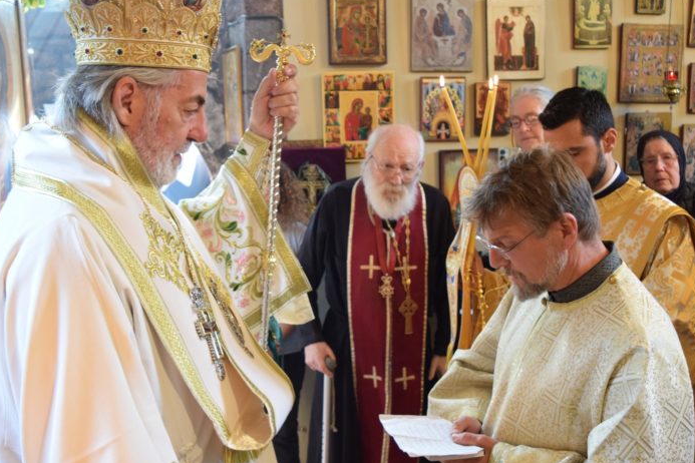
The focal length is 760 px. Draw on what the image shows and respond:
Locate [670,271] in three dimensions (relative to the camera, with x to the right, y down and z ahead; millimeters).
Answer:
(1082, 133, 2537)

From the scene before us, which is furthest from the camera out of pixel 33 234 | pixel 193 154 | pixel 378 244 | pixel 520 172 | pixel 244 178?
pixel 193 154

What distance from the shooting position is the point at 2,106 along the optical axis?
3189mm

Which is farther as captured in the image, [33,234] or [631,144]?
[631,144]

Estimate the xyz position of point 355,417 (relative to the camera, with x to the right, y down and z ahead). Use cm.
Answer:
(4, 89, 363)

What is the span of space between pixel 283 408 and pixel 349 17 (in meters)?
3.32

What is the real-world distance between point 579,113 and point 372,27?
2.25m

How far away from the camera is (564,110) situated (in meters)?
2.79

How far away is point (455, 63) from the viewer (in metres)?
4.90

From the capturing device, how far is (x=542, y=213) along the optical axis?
165 centimetres

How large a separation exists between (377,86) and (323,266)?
1.49 metres

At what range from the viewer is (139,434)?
1.33 meters

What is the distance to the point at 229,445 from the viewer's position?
1.69 m

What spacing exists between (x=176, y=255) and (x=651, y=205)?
5.76 feet

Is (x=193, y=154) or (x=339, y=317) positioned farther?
(x=193, y=154)

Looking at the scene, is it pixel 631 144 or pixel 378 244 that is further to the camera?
pixel 631 144

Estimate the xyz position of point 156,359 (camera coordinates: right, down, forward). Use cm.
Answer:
(-40, 27, 162)

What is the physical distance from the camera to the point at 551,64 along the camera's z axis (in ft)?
16.7

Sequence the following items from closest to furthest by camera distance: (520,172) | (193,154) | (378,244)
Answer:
(520,172) < (378,244) < (193,154)

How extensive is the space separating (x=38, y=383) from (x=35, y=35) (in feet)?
17.6

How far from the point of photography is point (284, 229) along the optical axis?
4.16m

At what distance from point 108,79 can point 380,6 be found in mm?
3288

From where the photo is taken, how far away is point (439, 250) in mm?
3680
